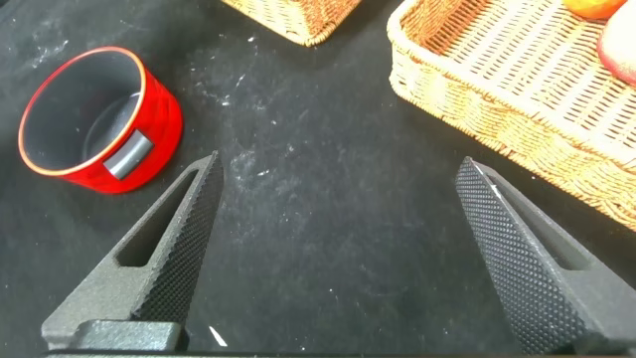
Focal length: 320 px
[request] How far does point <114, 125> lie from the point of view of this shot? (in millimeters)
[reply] About 392 mm
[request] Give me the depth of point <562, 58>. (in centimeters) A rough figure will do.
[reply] About 28 cm
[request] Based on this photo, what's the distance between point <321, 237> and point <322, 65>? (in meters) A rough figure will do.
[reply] About 0.19 m
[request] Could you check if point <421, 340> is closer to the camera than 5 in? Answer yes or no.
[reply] No
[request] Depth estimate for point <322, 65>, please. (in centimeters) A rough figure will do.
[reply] About 35 cm
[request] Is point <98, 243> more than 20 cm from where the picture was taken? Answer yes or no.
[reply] Yes
